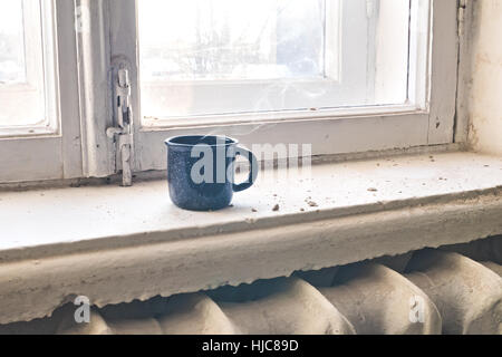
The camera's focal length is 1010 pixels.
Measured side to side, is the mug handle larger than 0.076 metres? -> no
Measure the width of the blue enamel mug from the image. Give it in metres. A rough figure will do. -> roughly 0.1 metres
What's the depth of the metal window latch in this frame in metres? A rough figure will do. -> roughly 1.3 metres
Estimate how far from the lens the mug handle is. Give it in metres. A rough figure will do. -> roughly 1.2 metres
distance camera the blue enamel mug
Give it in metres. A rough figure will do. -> roughly 1.2 metres
